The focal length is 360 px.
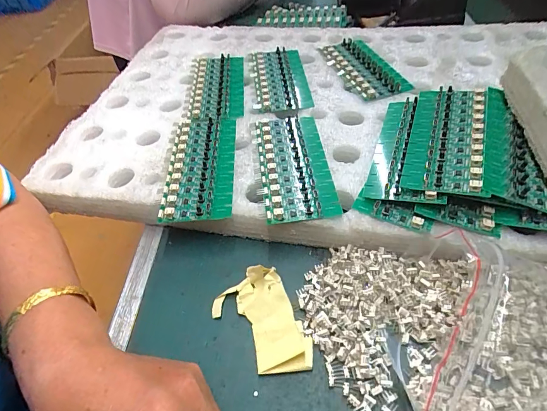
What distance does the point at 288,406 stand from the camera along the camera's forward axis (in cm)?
23.7

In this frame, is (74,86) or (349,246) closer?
(349,246)

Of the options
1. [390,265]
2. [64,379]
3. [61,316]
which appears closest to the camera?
[64,379]

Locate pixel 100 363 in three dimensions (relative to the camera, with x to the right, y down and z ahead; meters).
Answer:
(-0.096, 0.088, 0.201)

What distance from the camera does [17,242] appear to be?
0.865ft

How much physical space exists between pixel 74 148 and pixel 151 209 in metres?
0.138

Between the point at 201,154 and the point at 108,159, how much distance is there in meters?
0.098

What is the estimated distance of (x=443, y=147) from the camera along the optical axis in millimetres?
302

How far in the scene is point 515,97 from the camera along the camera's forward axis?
12.14 inches

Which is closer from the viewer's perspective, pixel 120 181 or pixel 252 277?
pixel 252 277

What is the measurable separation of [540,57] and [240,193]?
0.275 m

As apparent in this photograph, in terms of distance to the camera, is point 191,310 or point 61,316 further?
point 191,310

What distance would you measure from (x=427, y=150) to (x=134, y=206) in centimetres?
26.1

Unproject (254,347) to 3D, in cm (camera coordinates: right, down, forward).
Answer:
(-1.4, 10.3, 26.4)

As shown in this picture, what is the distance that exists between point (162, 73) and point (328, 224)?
0.340 metres

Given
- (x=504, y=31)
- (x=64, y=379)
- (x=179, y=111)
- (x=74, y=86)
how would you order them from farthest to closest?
(x=74, y=86) → (x=504, y=31) → (x=179, y=111) → (x=64, y=379)

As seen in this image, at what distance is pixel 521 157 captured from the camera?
0.283m

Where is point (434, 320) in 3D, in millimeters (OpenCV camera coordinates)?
(112, 80, 252)

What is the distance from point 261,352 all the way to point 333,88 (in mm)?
301

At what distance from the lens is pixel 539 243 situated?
263mm

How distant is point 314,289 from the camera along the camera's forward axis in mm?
285

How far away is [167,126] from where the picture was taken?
39.4 cm

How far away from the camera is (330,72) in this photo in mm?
449
